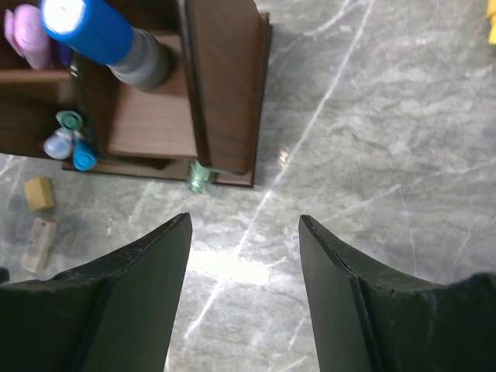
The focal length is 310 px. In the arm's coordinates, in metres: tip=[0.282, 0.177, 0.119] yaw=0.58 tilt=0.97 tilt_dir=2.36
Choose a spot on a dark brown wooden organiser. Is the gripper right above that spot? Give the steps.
Dark brown wooden organiser: pixel (202, 116)
Spot straight below the gripper: (287, 215)
Gap right in the image ≈ -0.025 m
Gap up in the image ≈ 0.056 m
Image right, in the arm's axes = (cos(yaw), sin(yaw)) = (cos(0.58), sin(0.58)) = (0.836, 0.548)
Image up, in the arm's axes = (-sin(yaw), cos(yaw)) = (-0.548, 0.836)
Move = gap right * image right + gap up * image up = -0.025 * (0.836, 0.548) + 0.056 * (-0.548, 0.836) = (-0.052, 0.033) m
New position = tip + move = (0.282, 0.177) + (-0.052, 0.033) = (0.230, 0.210) m
Length of the move = sqrt((-0.052)^2 + 0.033^2) = 0.062 m
Lined up (within 0.02 m)? 0.062 >= 0.02, so no
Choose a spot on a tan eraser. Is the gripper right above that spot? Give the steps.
Tan eraser: pixel (33, 260)
Spot straight below the gripper: (287, 215)
Gap right in the image ≈ -0.259 m
Gap up in the image ≈ -0.049 m
Image right, in the arm's axes = (cos(yaw), sin(yaw)) = (cos(0.58), sin(0.58)) = (0.836, 0.548)
Image up, in the arm's axes = (-sin(yaw), cos(yaw)) = (-0.548, 0.836)
Move = gap right * image right + gap up * image up = -0.259 * (0.836, 0.548) + (-0.049) * (-0.548, 0.836) = (-0.190, -0.183) m
New position = tip + move = (0.282, 0.177) + (-0.190, -0.183) = (0.092, -0.006) m
Length of the move = sqrt((-0.190)^2 + (-0.183)^2) = 0.264 m
Lined up (within 0.02 m)? 0.264 >= 0.02, so no
